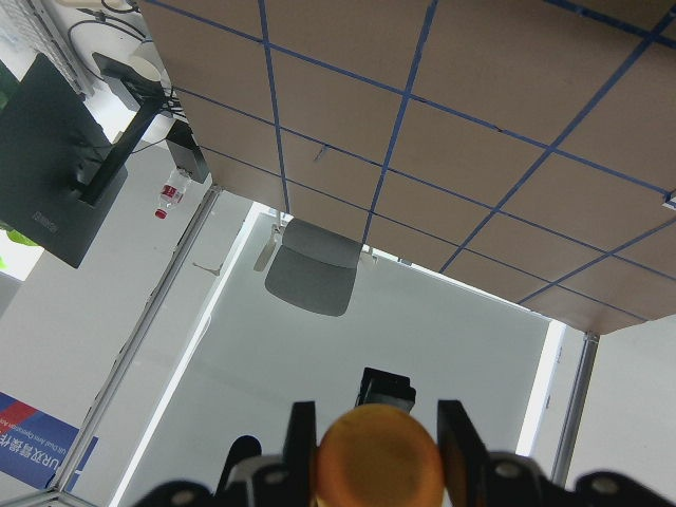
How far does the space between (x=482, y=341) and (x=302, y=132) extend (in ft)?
5.575

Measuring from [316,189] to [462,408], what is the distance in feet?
3.646

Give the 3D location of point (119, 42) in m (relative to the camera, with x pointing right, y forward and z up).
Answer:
(-0.500, 1.113, 0.479)

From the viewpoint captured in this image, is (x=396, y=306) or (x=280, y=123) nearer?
(x=280, y=123)

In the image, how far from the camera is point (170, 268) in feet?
4.556

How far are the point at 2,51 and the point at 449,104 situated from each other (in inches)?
49.42

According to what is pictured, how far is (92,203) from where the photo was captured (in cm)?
120.9

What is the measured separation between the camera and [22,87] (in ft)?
3.141

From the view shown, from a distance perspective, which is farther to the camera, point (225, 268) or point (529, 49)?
point (225, 268)

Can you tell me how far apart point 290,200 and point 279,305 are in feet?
3.793

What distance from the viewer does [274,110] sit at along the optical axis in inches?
38.14

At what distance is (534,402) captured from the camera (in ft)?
7.532

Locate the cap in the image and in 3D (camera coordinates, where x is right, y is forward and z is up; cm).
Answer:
[380, 465], at (1.2, 14.4, -6.2)

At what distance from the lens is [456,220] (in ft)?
3.604

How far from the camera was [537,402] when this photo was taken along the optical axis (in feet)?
7.521

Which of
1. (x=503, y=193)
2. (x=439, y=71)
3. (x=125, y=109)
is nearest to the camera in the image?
(x=439, y=71)

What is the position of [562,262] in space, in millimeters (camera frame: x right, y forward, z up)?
(494, 1092, -20)

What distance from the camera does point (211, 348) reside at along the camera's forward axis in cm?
240.3
